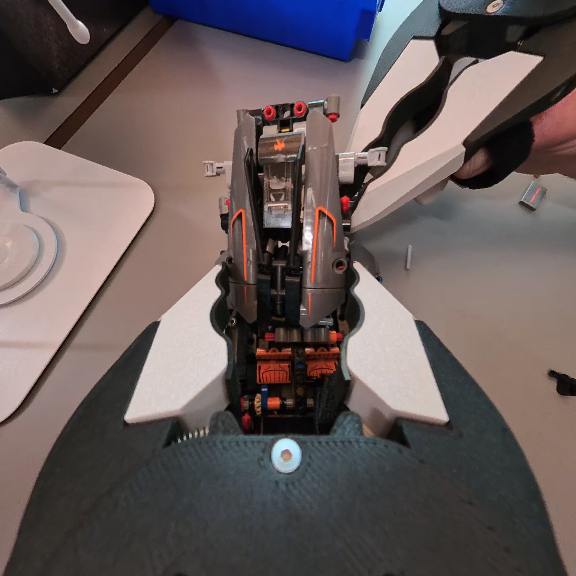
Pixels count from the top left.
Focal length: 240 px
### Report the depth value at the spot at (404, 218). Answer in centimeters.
Maybe 23.3 centimeters.

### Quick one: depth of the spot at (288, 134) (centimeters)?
I'd say 12.3 centimeters.

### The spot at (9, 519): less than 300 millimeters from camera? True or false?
true

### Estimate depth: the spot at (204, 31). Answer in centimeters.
It's about 30.7 centimeters away.

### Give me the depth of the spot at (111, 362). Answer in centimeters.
Approximately 18.3 centimeters.

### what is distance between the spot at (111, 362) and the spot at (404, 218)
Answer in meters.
That's roughly 0.280 meters.

